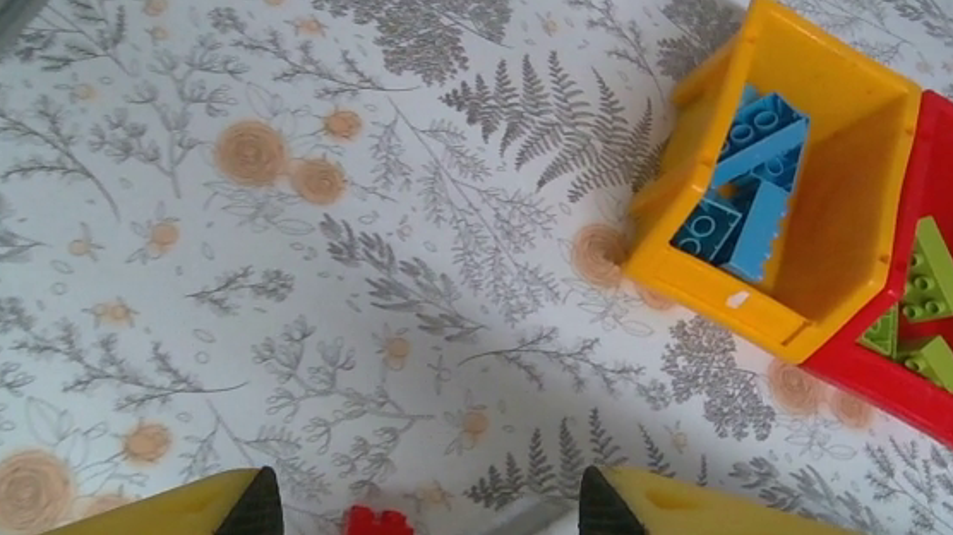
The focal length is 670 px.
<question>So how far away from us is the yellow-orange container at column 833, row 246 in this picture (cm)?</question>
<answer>Roughly 39.2 centimetres</answer>
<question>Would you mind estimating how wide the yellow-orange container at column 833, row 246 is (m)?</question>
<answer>Roughly 0.136 metres</answer>
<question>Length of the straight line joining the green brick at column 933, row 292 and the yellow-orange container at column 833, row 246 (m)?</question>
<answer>Roughly 0.092 metres</answer>
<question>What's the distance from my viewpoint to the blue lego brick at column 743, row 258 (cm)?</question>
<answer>Roughly 39.0 centimetres</answer>
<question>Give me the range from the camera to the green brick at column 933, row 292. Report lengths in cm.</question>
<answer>Roughly 42.1 centimetres</answer>
